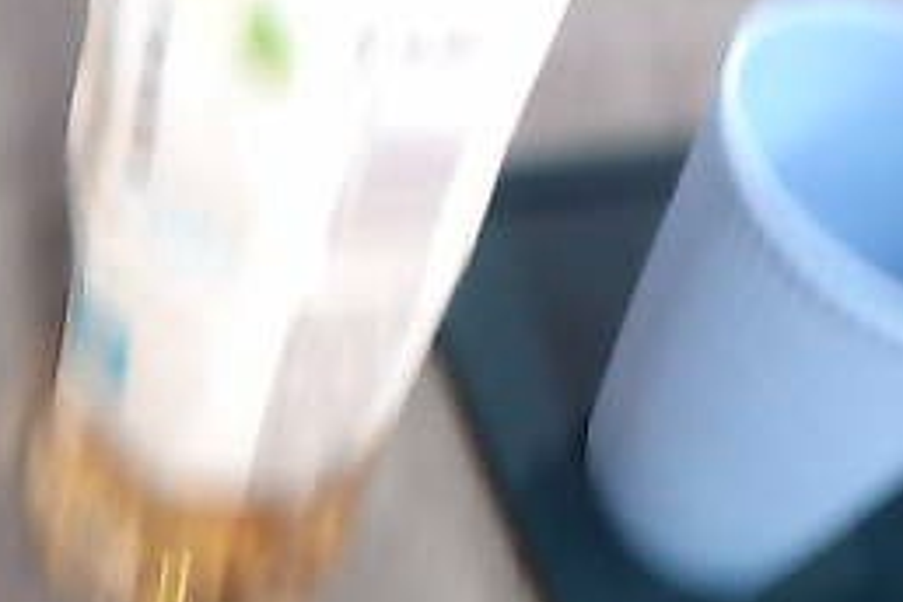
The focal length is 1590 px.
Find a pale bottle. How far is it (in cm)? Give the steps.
Location: (327, 78)
Endpoints: (87, 20), (532, 77)
Span in the image = √((532 − 87)² + (77 − 20)²) = 449 px
Actual span ≈ 6.1 cm
Depth = focal length × actual span ÷ span in the image = 1590 × 6.1 ÷ 449 = 21.6 cm
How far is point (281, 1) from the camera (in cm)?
19.2
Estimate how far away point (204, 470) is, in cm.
27.3
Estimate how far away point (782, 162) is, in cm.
33.9
